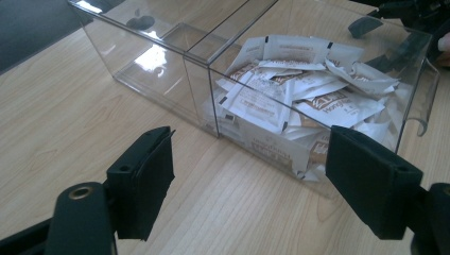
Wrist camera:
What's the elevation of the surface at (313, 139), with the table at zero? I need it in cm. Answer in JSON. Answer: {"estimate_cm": 4.7}
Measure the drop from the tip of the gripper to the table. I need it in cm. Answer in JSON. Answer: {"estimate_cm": 12.6}
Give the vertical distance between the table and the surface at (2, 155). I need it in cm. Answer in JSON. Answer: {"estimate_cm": 0.0}
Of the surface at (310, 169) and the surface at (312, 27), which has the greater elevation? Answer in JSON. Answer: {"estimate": "surface at (312, 27)"}
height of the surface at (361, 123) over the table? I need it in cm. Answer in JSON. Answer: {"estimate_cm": 6.0}
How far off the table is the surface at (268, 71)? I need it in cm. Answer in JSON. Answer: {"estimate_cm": 5.9}
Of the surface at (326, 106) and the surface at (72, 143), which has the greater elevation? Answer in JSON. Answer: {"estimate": "surface at (326, 106)"}
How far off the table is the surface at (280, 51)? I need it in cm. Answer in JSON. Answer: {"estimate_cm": 5.5}
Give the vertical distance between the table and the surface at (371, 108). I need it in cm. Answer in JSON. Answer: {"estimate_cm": 5.7}
